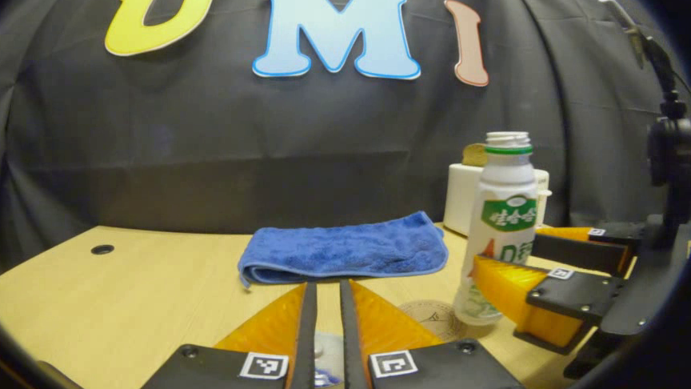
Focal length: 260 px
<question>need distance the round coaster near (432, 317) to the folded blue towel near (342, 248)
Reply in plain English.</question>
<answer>The real-world distance between the round coaster near (432, 317) and the folded blue towel near (342, 248) is approximately 21cm.</answer>
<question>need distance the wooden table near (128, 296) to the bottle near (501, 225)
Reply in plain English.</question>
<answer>The real-world distance between the wooden table near (128, 296) and the bottle near (501, 225) is approximately 46cm.</answer>
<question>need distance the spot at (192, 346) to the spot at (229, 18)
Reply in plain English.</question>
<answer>The real-world distance between the spot at (192, 346) and the spot at (229, 18) is approximately 67cm.</answer>
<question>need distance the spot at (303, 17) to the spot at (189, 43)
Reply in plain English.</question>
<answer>The real-world distance between the spot at (303, 17) and the spot at (189, 43) is approximately 28cm.</answer>
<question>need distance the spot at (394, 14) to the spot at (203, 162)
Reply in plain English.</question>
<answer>The real-world distance between the spot at (394, 14) and the spot at (203, 162) is approximately 64cm.</answer>
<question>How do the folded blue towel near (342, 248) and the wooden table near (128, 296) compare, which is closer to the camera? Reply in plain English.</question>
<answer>In the comparison between the folded blue towel near (342, 248) and the wooden table near (128, 296), the closer to the camera is the wooden table.</answer>
